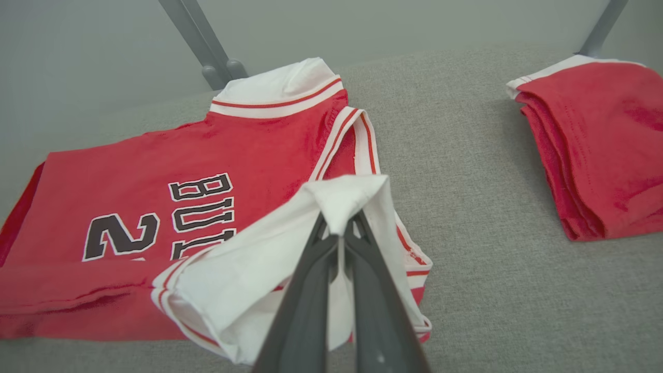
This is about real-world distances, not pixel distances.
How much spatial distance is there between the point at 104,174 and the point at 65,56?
1.911 feet

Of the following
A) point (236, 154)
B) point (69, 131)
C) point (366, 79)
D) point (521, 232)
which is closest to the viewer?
point (521, 232)

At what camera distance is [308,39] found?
60.3 centimetres

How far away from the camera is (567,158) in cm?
18.0

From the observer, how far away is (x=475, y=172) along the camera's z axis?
0.719 ft

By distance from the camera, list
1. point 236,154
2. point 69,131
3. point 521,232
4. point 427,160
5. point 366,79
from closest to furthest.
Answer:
point 521,232
point 427,160
point 236,154
point 366,79
point 69,131

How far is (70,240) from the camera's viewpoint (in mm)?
248

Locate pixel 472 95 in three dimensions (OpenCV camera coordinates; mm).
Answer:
(150, -95, 269)

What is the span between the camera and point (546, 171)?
0.190 metres

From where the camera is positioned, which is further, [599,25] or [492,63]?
[599,25]

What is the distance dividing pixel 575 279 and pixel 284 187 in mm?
231

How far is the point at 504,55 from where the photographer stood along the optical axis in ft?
1.005

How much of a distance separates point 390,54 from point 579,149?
552 millimetres

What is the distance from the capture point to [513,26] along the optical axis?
0.599 m

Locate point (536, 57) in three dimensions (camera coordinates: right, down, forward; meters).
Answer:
(0.248, -0.154, 0.298)

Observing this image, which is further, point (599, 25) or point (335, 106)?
point (599, 25)

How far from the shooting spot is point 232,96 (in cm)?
28.5

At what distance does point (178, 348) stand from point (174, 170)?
0.173 metres

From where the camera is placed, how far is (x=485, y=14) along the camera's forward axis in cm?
57.5

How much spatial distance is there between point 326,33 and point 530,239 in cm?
59.1

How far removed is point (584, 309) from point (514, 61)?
0.271 m

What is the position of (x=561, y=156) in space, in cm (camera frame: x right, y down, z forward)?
(17.0, -2.2, 18.2)

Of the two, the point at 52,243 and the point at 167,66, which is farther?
the point at 167,66
